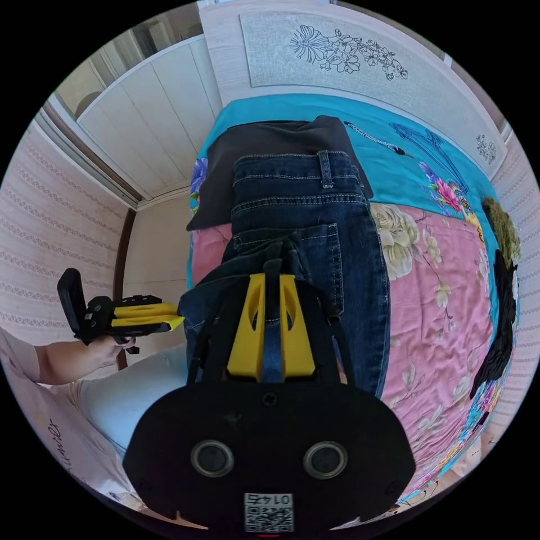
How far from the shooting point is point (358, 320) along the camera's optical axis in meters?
0.186

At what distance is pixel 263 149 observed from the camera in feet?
0.830

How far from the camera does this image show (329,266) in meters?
0.191

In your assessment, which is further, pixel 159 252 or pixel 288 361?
pixel 159 252

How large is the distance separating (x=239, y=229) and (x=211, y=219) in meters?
0.099

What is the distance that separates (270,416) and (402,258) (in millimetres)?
332

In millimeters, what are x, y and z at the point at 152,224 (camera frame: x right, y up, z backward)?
(-936, 408, -998)

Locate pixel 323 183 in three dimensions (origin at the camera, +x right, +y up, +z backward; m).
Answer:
(0.075, 0.131, -0.195)

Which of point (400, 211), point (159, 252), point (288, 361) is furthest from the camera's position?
point (159, 252)

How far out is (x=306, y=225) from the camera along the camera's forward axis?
0.195 metres

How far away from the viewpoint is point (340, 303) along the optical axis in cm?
18.9

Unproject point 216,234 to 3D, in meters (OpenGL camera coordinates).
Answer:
(-0.100, 0.076, -0.273)

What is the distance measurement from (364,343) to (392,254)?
0.570ft

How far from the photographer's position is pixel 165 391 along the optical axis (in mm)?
226

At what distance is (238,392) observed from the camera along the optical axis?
0.046 m

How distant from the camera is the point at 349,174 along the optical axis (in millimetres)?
189

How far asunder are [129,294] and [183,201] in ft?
2.681

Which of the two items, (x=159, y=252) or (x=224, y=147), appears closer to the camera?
(x=224, y=147)

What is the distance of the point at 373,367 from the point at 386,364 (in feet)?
0.069

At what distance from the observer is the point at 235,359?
6.3 cm

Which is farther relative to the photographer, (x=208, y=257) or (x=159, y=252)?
(x=159, y=252)

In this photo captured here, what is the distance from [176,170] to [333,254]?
1168 mm

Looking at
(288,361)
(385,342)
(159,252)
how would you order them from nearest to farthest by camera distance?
1. (288,361)
2. (385,342)
3. (159,252)
